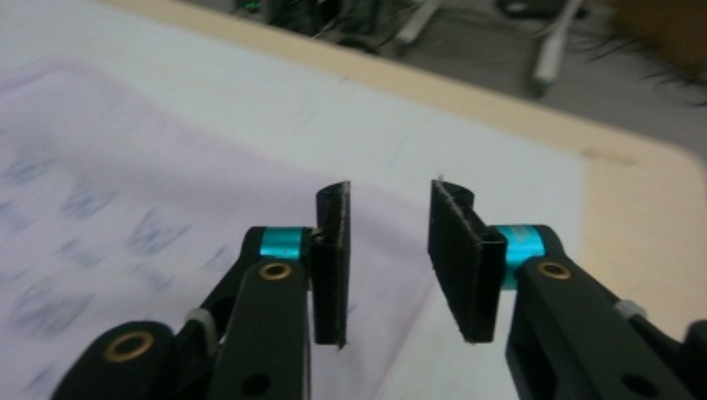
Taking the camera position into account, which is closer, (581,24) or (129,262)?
(129,262)

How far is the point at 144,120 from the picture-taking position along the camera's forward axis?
0.261 m

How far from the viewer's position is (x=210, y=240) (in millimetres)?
203

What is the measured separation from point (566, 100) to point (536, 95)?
11.6cm

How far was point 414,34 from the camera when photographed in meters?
1.531

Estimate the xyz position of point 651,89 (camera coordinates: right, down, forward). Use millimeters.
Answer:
(1230, -456, 1484)

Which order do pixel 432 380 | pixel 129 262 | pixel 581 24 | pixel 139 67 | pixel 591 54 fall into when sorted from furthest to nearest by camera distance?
pixel 581 24, pixel 591 54, pixel 139 67, pixel 129 262, pixel 432 380

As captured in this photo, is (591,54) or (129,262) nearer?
(129,262)

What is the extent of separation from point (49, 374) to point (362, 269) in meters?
0.149

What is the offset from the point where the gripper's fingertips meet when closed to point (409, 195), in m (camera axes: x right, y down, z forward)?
(0.027, -0.009, 0.118)

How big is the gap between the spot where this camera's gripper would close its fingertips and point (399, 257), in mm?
96

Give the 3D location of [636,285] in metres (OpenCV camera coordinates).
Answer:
(0.173, 0.053, 0.219)

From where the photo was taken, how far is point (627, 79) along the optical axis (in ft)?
4.994

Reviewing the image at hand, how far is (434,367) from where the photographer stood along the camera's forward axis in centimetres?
16.8

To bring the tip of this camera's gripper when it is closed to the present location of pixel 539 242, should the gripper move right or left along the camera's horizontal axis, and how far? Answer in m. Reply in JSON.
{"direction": "right", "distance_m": 0.031}

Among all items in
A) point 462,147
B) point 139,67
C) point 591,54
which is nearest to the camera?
point 462,147

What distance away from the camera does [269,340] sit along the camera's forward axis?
0.168 feet

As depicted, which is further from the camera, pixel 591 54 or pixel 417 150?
pixel 591 54

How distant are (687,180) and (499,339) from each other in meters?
0.229

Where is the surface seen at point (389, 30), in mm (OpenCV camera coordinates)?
(166, -771, 1650)

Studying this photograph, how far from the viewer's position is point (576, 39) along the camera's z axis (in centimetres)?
170.9

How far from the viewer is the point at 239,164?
0.784ft

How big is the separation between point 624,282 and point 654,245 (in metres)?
0.045

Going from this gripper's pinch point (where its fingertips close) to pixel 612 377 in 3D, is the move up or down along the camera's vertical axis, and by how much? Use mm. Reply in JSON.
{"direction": "down", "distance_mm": 16}

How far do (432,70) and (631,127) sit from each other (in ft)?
2.506

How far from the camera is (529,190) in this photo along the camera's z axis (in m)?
0.240

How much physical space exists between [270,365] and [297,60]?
0.334 metres
